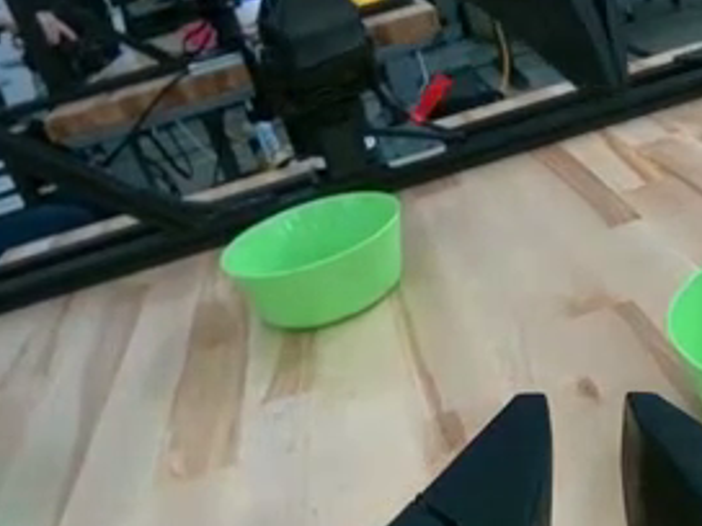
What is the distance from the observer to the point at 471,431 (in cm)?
38.4

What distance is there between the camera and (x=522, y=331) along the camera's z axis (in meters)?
0.449

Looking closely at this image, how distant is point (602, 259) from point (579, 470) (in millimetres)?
192

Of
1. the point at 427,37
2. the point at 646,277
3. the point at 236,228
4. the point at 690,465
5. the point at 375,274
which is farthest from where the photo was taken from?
the point at 427,37

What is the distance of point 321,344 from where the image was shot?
0.514 metres

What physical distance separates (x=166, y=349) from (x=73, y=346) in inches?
3.61

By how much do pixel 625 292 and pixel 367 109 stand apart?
0.371m

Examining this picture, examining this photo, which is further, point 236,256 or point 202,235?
point 202,235

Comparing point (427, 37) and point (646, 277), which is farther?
point (427, 37)

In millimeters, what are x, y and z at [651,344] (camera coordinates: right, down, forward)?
(147, 40, 396)

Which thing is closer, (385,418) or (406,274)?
(385,418)

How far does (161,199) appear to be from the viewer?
73.3 centimetres

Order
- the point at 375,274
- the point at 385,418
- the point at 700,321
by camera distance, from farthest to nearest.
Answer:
the point at 375,274 > the point at 385,418 > the point at 700,321

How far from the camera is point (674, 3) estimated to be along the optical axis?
4.494 m

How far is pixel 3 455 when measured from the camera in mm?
519

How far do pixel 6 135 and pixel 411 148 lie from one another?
310 millimetres

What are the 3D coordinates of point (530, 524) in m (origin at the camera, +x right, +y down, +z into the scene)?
(0.015, 0.022, 0.069)

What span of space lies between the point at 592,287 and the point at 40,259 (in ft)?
1.669

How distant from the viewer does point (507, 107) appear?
0.789 meters

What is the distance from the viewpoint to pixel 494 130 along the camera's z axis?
739mm

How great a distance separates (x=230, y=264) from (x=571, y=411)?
0.268 m

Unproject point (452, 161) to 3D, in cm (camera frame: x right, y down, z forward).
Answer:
(8.8, -8.6, 71.7)

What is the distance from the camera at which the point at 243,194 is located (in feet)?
2.581
